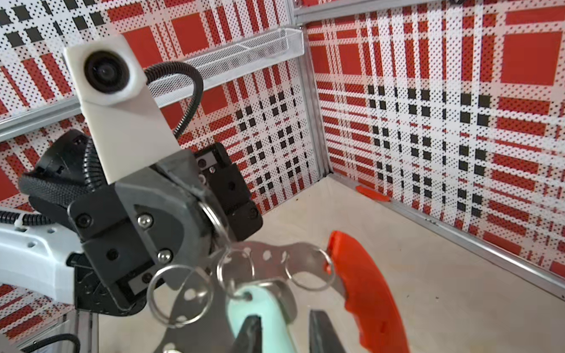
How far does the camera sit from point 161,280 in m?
0.175

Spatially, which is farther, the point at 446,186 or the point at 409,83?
the point at 446,186

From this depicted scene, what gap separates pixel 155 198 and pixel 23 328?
0.817 m

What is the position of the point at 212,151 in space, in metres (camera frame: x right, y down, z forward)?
(-0.052, -0.017, 0.212)

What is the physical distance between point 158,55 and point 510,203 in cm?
78.4

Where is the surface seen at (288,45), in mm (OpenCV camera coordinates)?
(15, -311, 719)

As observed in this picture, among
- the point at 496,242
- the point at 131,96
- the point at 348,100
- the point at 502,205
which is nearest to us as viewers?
the point at 131,96

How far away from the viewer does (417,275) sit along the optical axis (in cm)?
55.8

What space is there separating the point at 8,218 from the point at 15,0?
0.481 metres

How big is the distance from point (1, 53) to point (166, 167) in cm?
60.6

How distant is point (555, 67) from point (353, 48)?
1.250ft

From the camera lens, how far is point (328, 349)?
0.247 feet

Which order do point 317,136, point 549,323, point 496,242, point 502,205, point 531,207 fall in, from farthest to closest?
1. point 317,136
2. point 496,242
3. point 502,205
4. point 531,207
5. point 549,323

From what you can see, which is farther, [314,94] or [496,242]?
[314,94]

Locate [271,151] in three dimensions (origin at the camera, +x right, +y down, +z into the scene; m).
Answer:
(-0.033, -0.072, 0.876)

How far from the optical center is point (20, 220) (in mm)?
242

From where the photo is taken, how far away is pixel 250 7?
722 millimetres

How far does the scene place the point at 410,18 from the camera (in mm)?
536

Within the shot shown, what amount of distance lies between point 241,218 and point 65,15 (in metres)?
0.610

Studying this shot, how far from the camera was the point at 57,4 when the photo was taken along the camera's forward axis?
0.537 m

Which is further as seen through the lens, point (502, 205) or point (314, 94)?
point (314, 94)

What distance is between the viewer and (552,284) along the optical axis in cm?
49.7

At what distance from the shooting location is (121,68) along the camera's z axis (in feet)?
0.543
